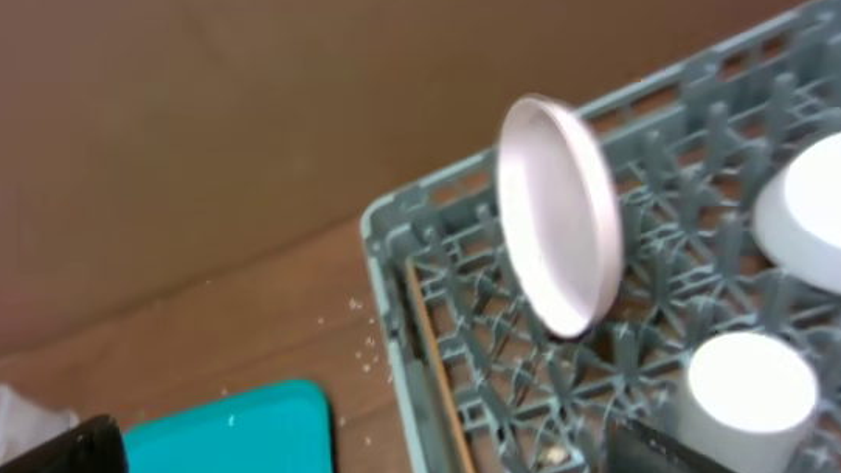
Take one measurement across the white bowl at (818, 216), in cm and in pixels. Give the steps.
Real size: about 9.3 cm
Opposite edges: (808, 148), (808, 283)
Apparent size = 283 - 148 = 135 px
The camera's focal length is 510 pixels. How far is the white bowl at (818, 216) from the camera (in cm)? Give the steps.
Distance from the camera = focal length * real size / apparent size = 510 * 9.3 / 135 = 35.1 cm
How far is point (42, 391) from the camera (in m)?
0.759
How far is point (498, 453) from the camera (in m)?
0.408
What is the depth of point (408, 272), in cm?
54.6
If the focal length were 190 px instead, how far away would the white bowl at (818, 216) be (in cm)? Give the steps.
Distance from the camera = focal length * real size / apparent size = 190 * 9.3 / 135 = 13.1 cm
